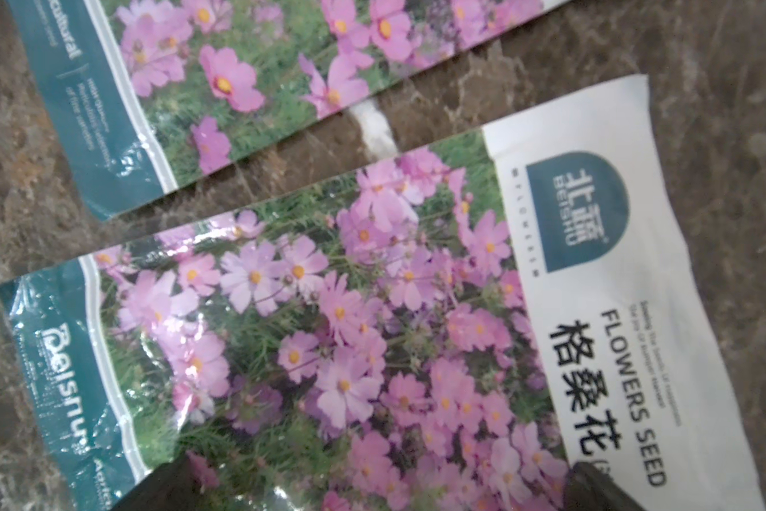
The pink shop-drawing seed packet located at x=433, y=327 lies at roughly 4 inches from the camera.
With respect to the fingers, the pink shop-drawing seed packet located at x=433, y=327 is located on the right.
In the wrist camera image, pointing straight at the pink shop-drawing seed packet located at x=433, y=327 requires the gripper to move up.
